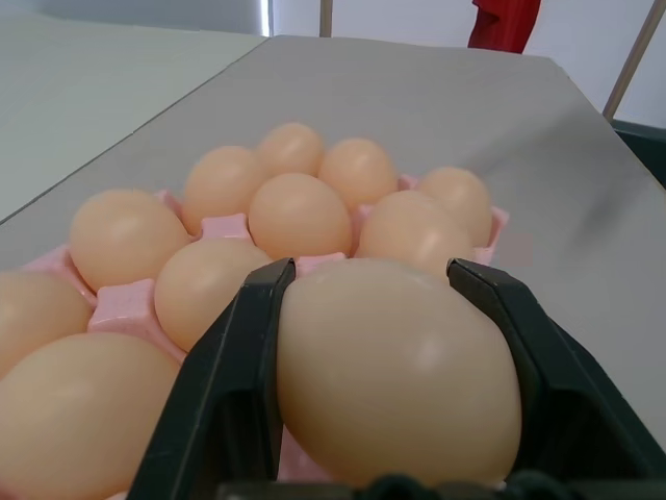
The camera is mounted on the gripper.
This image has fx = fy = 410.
Q: Tell me the distance from the camera to the point at (265, 145). I need it in centimetres.
A: ~20.1 centimeters.
Q: Estimate the camera's range to the point at (41, 338). I need it in centimetres.
A: ~10.3 centimeters.
Q: Looking at this photo, what's the depth of the egg at pixel (395, 380) (centimetres)?
A: ~6.3 centimeters.
Q: Under 34 centimeters from the camera, the point at (423, 202)?
A: Yes.
Q: Estimate the true distance between the egg at pixel (395, 380) and the point at (265, 145). I need it in centimetres.
A: ~16.1 centimeters.
Q: What distance is there between the point at (41, 338) and the point at (113, 269) (centimetres)?
A: ~3.3 centimeters.
